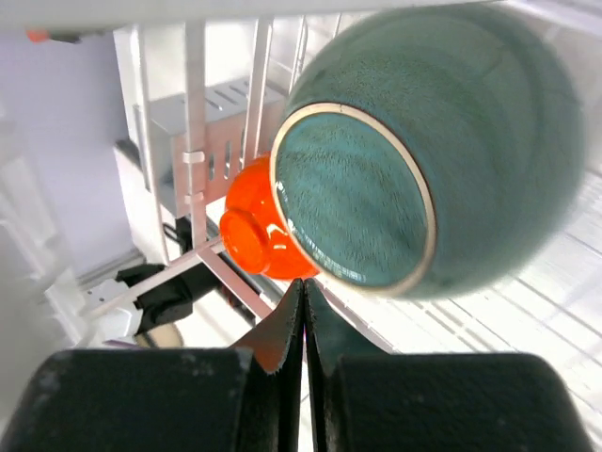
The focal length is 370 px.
nearer item, the spot at (x=294, y=348) vs the spot at (x=192, y=40) - the spot at (x=294, y=348)
viewer distance to the spot at (x=317, y=312) - 4.1 in
depth at the spot at (x=547, y=304) - 9.6 in
depth order the spot at (x=504, y=310) vs the spot at (x=501, y=157) - farther - the spot at (x=504, y=310)
the spot at (x=491, y=310) observed depth - 10.9 in
line length the spot at (x=547, y=304) to the spot at (x=504, y=310) - 1.2 in
measured distance the spot at (x=317, y=312) to the spot at (x=192, y=40) - 7.3 in
